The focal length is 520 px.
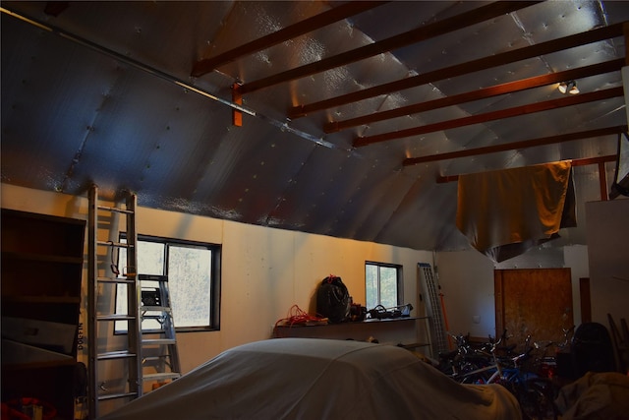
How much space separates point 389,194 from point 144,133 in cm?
390

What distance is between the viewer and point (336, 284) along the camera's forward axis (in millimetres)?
6754

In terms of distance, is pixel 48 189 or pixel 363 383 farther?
pixel 48 189

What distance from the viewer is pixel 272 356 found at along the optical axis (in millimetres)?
2434

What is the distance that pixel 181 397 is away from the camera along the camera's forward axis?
232 cm

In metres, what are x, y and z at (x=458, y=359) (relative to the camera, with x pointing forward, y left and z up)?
(5.82, -1.62, -1.68)

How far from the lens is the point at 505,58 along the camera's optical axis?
147 inches

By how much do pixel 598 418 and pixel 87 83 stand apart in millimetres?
4334

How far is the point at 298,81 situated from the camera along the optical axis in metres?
4.89

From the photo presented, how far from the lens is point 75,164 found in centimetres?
406

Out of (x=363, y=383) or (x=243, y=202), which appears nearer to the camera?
(x=363, y=383)

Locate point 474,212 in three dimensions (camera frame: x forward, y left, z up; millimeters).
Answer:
(5902, -1825, -34)

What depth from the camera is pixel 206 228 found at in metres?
5.32

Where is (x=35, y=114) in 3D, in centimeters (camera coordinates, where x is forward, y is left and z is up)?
(361, 195, 67)

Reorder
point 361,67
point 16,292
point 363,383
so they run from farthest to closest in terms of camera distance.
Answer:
point 361,67 > point 16,292 > point 363,383

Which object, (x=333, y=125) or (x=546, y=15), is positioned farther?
(x=333, y=125)

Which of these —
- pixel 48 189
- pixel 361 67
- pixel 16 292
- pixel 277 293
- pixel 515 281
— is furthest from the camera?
pixel 515 281

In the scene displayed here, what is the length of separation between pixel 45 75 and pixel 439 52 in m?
3.32

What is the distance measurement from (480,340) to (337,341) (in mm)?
7184

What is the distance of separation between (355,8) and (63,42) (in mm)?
1908

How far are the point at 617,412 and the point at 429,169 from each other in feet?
14.2

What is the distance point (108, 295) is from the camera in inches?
172

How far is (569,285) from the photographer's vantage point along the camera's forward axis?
8312 mm
